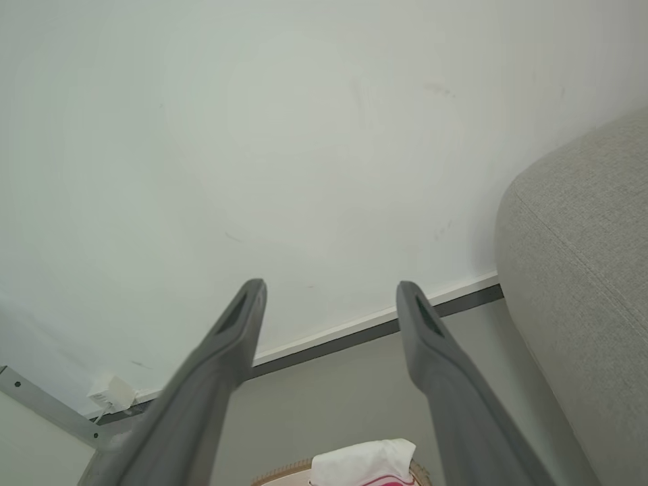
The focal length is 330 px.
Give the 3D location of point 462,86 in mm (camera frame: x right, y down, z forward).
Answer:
(196, -224, 479)

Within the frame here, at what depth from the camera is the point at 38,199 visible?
62.6 centimetres

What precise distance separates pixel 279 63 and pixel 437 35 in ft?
0.716

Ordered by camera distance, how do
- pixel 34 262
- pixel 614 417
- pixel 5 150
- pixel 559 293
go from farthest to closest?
pixel 34 262 > pixel 5 150 > pixel 559 293 > pixel 614 417

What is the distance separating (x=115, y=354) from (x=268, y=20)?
0.835 m

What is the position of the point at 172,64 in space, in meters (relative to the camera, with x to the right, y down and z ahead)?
(-0.219, -0.257, 0.498)

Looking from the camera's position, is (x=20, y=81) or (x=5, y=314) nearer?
(x=20, y=81)

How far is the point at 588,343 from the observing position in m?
0.240

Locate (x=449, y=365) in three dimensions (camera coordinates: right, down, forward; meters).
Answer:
(0.029, 0.028, 0.074)

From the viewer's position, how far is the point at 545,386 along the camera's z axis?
484 mm

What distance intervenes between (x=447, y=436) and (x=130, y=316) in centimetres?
85.5

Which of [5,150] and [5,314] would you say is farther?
[5,314]

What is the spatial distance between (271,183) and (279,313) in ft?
0.990

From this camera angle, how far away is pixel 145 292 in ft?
2.377

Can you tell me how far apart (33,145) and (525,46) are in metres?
0.784

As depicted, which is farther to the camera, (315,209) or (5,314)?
(5,314)

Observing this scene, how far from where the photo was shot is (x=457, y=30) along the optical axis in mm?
446

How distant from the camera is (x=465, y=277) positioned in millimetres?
648

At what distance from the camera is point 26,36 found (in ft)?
1.609

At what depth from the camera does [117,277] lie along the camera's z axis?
70.8cm

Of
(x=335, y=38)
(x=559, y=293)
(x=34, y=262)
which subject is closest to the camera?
(x=559, y=293)

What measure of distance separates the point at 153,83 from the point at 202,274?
35.0 centimetres

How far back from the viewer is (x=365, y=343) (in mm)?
751
